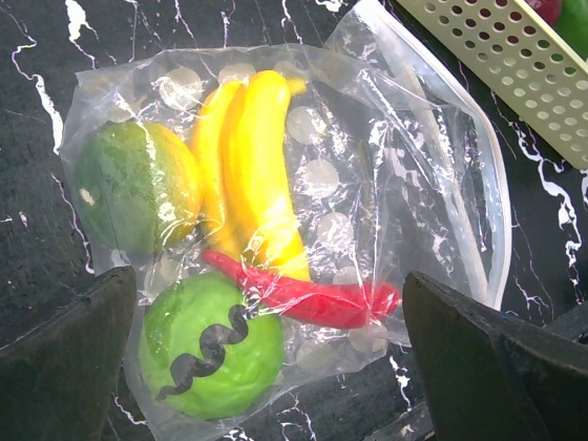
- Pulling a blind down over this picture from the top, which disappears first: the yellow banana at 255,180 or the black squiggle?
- the yellow banana
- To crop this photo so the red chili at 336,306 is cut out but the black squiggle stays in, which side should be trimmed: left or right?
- right
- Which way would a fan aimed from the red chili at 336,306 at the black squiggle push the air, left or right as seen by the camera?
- left
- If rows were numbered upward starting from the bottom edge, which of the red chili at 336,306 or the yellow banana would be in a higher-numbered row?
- the yellow banana
